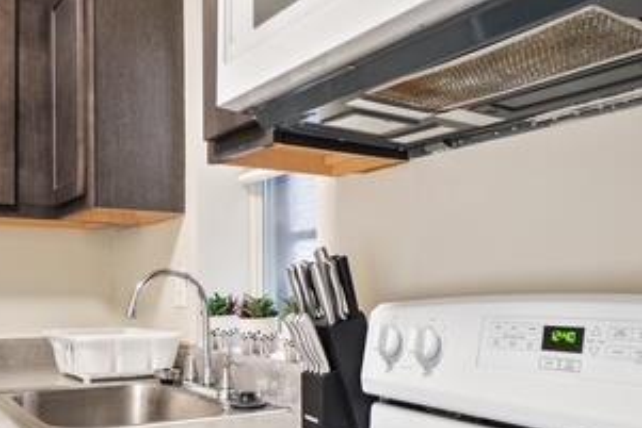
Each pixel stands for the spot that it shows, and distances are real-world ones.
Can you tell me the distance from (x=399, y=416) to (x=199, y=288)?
0.83 m

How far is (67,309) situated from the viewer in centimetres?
261

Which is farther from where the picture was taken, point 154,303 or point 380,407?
point 154,303

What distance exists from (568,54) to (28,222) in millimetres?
2111

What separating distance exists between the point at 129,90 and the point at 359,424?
4.49 ft

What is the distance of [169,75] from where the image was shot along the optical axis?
2178 millimetres

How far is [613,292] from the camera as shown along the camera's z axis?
3.17ft

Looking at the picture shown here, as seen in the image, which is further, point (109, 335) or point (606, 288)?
point (109, 335)

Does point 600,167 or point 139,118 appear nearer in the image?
point 600,167

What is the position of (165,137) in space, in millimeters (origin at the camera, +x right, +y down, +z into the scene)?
(-493, -236, 2139)

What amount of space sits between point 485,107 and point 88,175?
1366 millimetres

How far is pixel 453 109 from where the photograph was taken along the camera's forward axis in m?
1.02

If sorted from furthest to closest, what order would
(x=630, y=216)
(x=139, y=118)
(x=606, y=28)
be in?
1. (x=139, y=118)
2. (x=630, y=216)
3. (x=606, y=28)

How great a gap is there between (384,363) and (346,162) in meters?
0.43

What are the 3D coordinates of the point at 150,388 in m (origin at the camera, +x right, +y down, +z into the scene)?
(-0.48, 0.50, 1.85)

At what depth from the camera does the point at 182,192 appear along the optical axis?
214 centimetres

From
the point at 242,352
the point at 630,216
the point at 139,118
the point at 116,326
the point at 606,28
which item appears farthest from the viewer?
the point at 116,326

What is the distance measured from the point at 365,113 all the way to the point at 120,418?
1.27m

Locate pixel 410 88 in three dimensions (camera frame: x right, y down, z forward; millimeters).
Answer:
(113, -160, 914)

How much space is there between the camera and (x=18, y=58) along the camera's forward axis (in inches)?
88.9

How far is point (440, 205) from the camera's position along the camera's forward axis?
1.27 meters

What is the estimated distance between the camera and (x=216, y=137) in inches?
50.4

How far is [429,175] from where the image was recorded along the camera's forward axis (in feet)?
4.26
